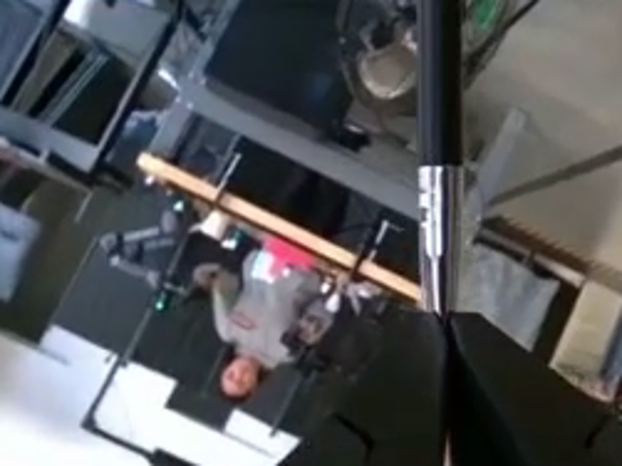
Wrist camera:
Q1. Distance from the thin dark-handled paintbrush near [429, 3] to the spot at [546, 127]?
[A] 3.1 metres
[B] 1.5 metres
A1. A

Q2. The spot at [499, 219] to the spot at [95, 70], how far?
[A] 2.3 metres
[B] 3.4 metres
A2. A

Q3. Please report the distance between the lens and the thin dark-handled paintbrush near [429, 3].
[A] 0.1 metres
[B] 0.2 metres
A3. A

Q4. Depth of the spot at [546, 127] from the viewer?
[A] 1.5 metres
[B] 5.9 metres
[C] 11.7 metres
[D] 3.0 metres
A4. D

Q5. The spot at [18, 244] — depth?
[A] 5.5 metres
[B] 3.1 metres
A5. B

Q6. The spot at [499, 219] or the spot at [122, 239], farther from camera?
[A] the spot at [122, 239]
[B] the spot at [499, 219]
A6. B

